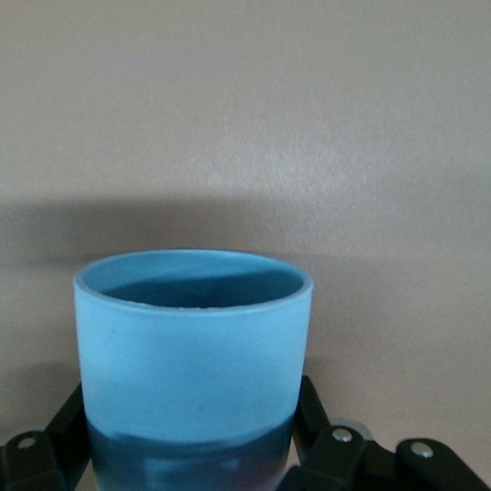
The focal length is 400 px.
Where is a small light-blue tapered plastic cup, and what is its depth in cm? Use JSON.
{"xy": [191, 335], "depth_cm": 9.8}
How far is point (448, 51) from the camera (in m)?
0.16
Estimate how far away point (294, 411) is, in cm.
12.8
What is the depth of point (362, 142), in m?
0.16
